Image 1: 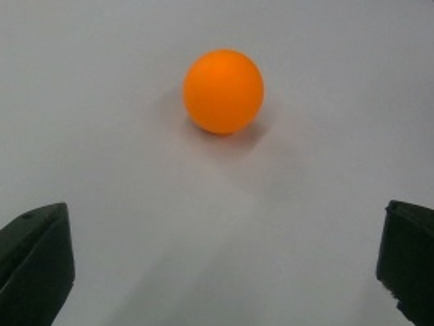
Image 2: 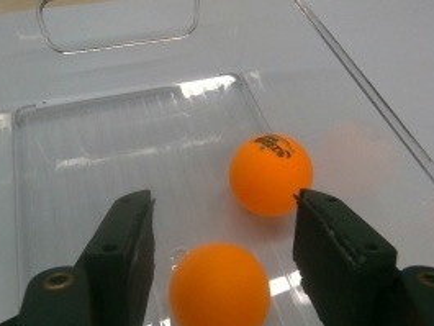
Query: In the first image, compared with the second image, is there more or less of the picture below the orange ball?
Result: more
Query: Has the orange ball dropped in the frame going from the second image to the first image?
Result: no
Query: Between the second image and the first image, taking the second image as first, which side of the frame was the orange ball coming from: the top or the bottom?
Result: the bottom
